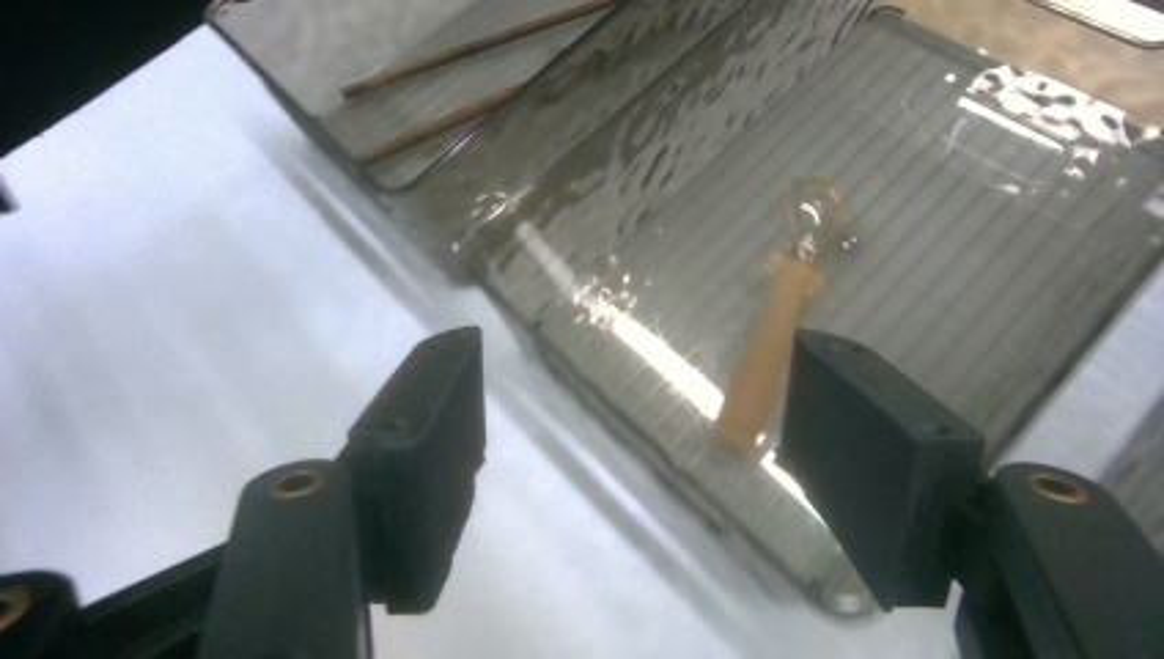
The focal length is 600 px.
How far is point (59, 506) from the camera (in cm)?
26.5
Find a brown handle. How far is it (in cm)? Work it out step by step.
Pixel: (753, 396)
Endpoints: (736, 448), (800, 261)
Size in pixels = sqrt((800 - 736)^2 + (448 - 261)^2) = 198 px
Real size: about 8.3 cm
Distance from the camera = focal length * real size / size in pixels = 600 * 8.3 / 198 = 25.2 cm
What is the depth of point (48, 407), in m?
0.287
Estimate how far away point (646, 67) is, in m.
0.254
